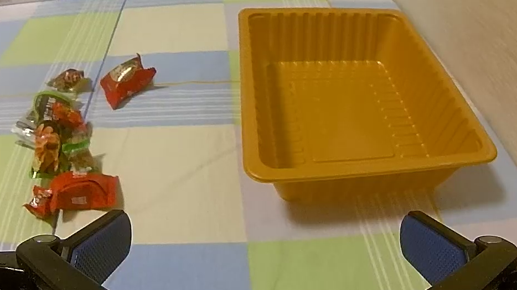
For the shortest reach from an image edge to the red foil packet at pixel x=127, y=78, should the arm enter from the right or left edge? left
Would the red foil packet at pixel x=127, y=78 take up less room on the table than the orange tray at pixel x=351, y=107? yes
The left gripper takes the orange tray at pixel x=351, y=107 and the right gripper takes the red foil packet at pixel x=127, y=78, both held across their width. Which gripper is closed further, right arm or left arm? right arm
